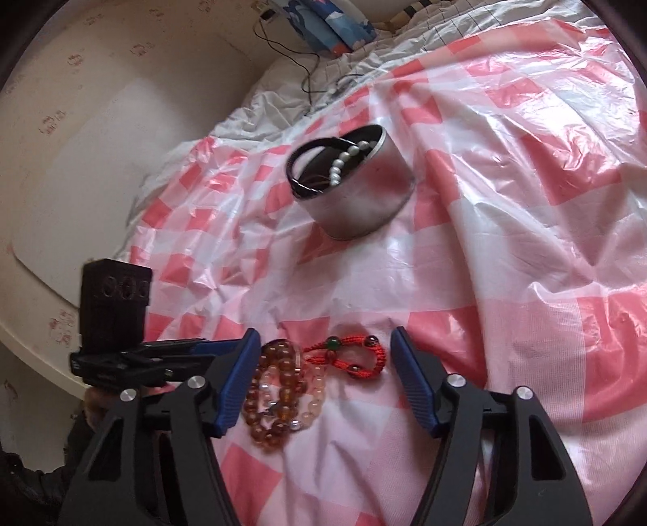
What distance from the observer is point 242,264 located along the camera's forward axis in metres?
0.316

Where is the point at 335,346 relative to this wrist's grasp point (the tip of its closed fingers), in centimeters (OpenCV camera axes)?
(0.5, 0.8, 1.3)

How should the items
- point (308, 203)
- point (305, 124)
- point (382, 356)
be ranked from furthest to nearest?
point (305, 124) > point (308, 203) > point (382, 356)

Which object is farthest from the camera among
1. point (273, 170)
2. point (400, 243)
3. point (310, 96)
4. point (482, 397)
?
point (310, 96)

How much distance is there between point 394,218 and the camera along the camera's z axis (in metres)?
0.171

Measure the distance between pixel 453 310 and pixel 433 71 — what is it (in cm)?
35.0

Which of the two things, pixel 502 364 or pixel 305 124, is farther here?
pixel 305 124

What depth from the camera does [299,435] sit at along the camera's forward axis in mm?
117

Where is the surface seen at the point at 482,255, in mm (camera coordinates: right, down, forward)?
(70, -7, 95)

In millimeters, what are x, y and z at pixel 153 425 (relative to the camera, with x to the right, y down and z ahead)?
(-57, 51, 56)

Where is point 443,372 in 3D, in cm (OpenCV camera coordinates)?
(4.3, 3.7, 7.8)

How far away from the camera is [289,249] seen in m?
0.251

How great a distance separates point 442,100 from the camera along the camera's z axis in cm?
17.6

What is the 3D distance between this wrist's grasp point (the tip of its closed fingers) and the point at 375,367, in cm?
3.0

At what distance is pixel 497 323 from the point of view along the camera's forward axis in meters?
0.080

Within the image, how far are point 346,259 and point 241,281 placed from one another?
179mm

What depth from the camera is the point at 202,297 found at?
367mm

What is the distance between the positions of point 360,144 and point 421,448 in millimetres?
216

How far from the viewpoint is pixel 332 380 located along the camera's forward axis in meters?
0.132

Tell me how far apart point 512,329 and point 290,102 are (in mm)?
853

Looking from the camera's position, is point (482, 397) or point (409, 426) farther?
point (409, 426)

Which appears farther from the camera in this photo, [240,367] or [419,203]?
[419,203]

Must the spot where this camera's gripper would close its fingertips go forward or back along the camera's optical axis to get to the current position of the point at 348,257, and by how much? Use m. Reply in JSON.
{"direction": "forward", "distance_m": 0.052}

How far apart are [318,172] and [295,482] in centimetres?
24.2

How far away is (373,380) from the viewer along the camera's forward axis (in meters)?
0.114

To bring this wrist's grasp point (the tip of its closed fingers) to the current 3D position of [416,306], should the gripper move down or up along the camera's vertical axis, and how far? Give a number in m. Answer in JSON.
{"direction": "up", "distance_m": 0.018}

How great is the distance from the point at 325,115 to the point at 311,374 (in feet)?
1.542
